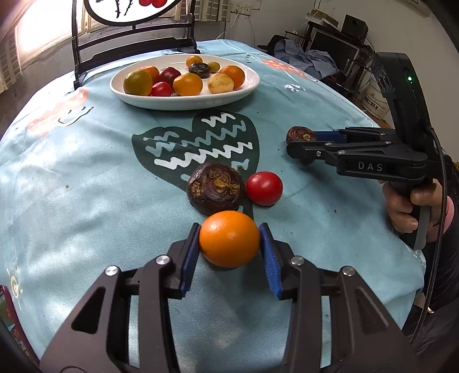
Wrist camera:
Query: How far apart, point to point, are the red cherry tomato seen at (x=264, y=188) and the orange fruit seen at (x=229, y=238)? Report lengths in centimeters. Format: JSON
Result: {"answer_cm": 5.7}
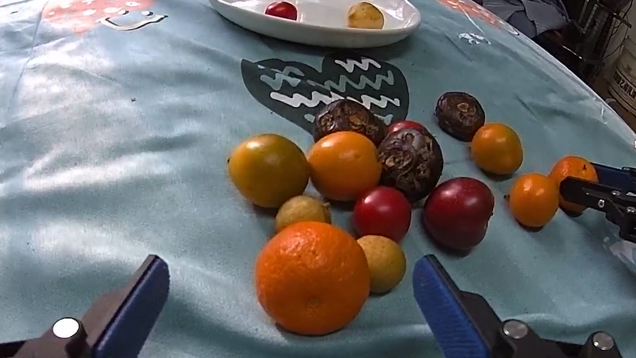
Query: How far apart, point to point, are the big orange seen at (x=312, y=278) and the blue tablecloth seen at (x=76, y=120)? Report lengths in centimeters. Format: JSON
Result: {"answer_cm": 20.0}
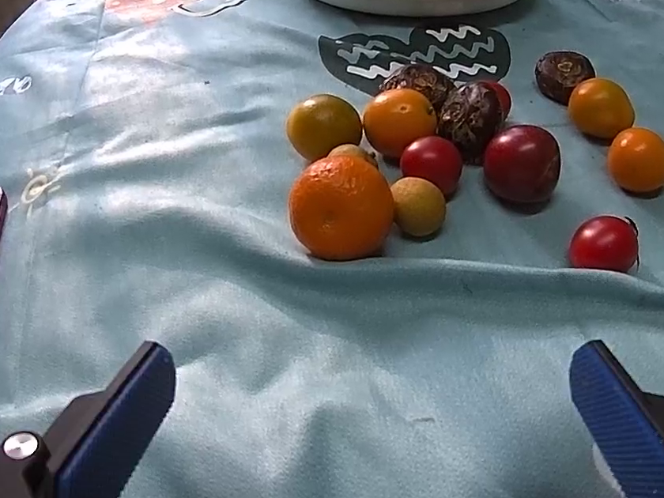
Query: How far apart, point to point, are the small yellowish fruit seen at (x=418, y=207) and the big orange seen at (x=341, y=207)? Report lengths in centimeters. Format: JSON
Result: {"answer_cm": 3.9}
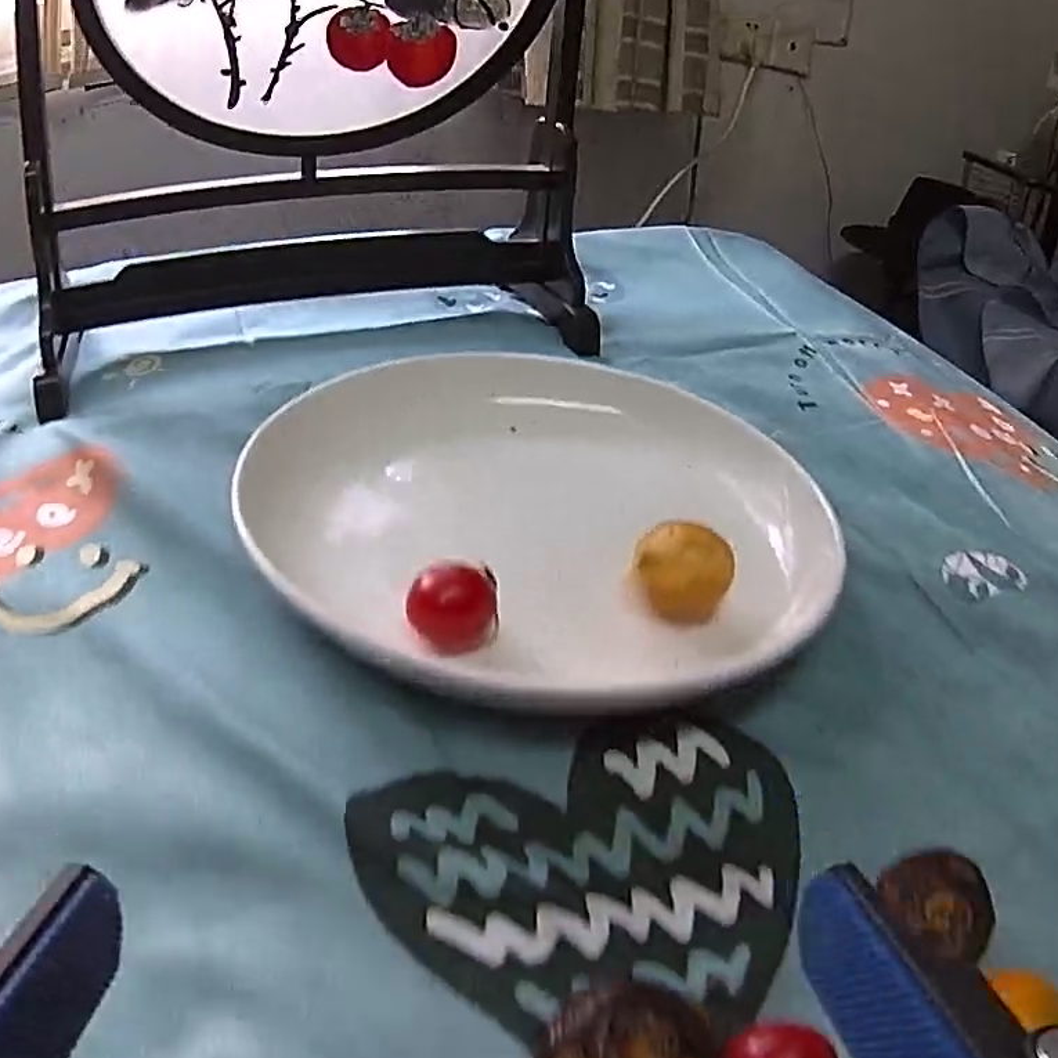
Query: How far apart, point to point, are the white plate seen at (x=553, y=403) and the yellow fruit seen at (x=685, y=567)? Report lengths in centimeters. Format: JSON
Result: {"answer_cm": 17.2}
